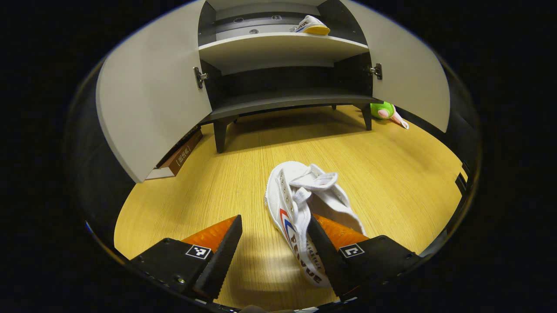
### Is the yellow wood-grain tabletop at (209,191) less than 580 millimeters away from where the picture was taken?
yes

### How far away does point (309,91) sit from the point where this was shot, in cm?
35.0

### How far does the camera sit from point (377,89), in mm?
249

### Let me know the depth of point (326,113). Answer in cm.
50.0

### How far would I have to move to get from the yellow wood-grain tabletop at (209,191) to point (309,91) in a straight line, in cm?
38.5

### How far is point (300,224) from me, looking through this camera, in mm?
120

